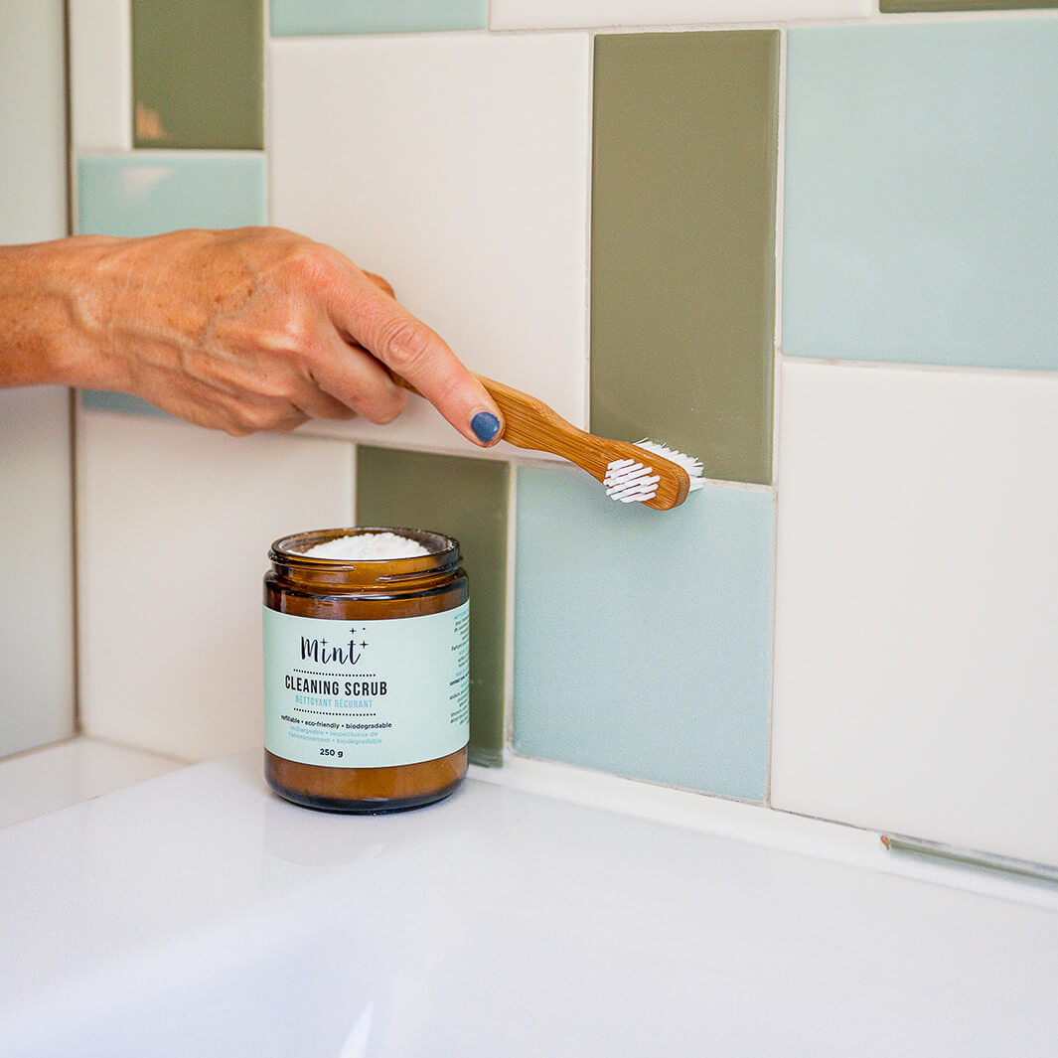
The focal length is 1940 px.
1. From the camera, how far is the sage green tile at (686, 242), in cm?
64.8
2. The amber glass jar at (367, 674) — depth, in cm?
64.6
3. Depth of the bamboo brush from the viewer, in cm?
64.3
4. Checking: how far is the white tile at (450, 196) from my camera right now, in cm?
69.6
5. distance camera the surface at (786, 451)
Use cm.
64.1
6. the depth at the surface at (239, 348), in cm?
68.1
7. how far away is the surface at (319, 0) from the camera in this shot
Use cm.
71.6
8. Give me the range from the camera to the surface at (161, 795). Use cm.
68.8
